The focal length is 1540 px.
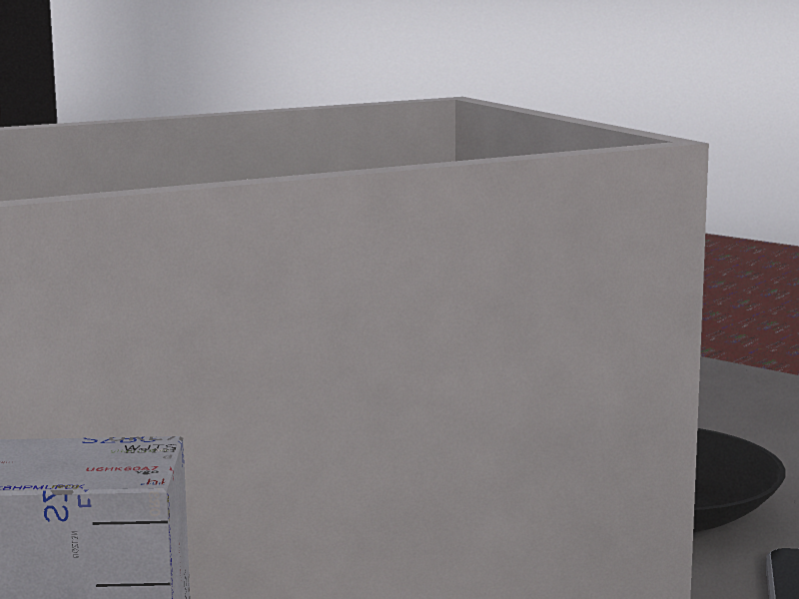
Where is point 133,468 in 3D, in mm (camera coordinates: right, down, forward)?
(-67, 43, 390)

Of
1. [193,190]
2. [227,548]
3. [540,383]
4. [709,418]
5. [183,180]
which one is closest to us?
[193,190]

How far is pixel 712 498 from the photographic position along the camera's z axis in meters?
0.833

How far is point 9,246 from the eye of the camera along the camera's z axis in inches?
19.70

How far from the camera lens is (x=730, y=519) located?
77.4 centimetres

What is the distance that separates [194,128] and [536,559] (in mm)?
258

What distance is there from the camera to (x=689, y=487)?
65.8 centimetres

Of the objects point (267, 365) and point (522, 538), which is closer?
point (267, 365)

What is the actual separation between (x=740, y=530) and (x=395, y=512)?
10.90 inches

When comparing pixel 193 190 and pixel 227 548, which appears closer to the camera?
pixel 193 190

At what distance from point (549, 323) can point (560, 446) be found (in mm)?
52

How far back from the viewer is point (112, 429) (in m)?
0.530

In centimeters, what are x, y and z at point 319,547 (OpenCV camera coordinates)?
(-3.0, 9.3, 57.9)

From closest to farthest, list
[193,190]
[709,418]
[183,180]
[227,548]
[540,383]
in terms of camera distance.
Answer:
[193,190] → [227,548] → [540,383] → [183,180] → [709,418]

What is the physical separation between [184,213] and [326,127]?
0.237m

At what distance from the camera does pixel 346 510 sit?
1.906 feet

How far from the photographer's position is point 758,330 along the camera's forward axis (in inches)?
171.39

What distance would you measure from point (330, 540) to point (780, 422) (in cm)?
47.2

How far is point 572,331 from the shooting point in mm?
613

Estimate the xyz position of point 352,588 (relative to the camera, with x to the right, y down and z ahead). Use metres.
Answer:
(-0.018, 0.110, 0.589)

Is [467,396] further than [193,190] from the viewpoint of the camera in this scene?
Yes

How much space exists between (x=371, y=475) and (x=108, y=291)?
5.05 inches

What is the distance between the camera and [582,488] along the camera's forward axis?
0.631 m
